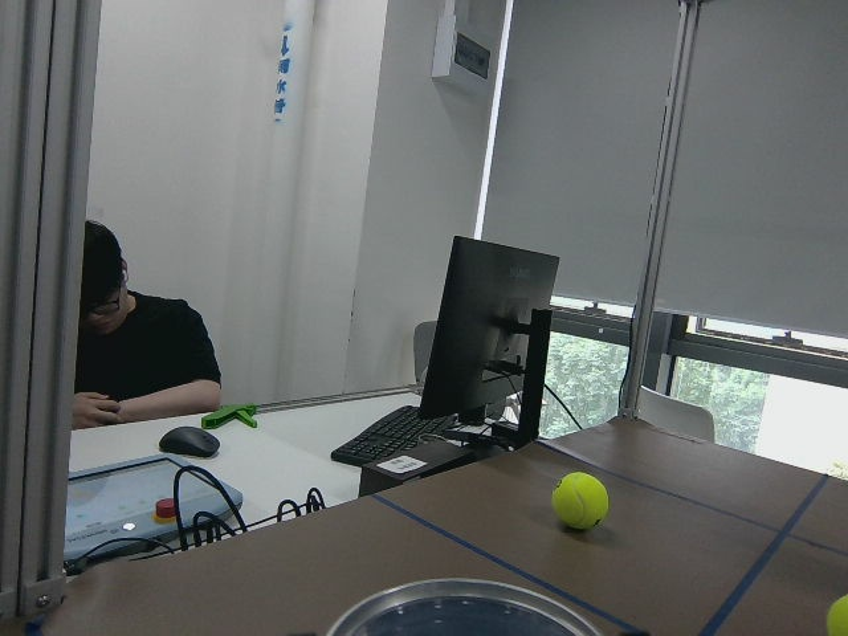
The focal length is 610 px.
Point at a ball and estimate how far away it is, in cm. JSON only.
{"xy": [578, 500], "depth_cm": 74.0}
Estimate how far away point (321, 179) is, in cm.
249.9
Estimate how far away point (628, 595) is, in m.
0.618
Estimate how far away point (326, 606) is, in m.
0.537
